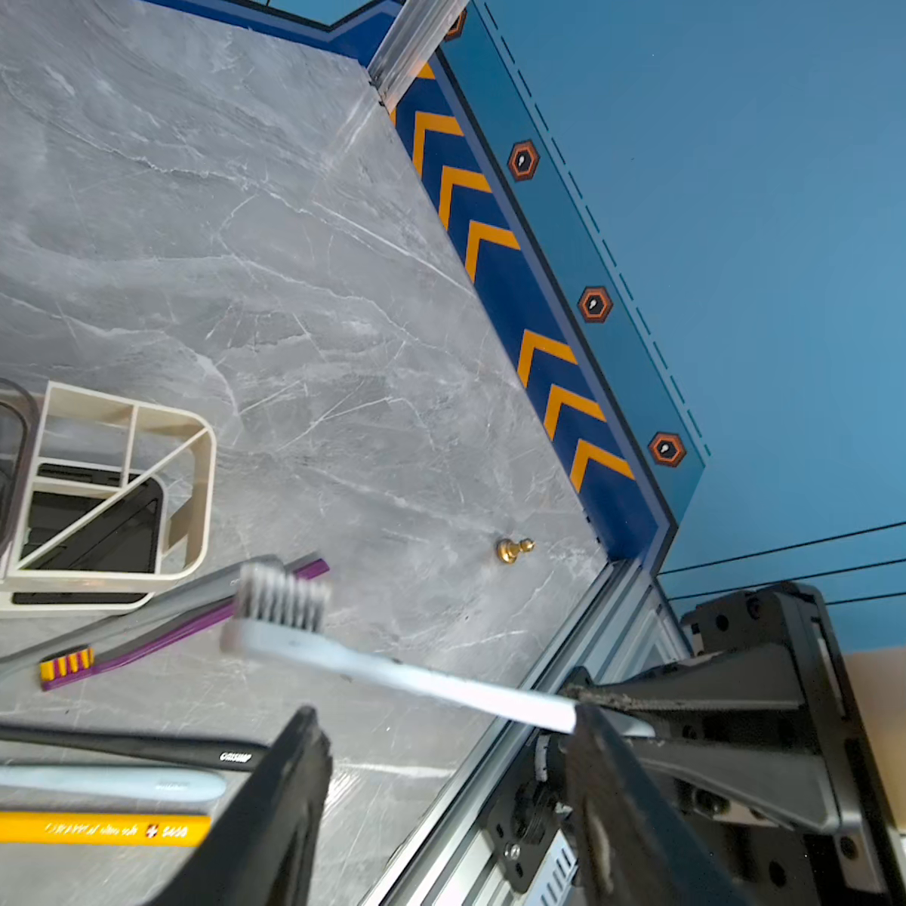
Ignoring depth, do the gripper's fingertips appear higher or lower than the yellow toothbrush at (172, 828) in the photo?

Higher.

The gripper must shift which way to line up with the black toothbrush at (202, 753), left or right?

Left.

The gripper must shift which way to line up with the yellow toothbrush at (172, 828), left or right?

Left.

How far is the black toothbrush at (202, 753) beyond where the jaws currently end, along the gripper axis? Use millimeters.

Approximately 134 millimeters.

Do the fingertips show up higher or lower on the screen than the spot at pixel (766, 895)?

Higher.

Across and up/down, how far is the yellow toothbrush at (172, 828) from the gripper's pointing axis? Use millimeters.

157 millimeters to the left; 223 millimeters down.

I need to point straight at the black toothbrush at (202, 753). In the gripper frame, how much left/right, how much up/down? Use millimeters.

151 millimeters to the left; 208 millimeters down.

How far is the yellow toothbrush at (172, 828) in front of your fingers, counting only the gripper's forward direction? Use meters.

Approximately 0.102 meters.

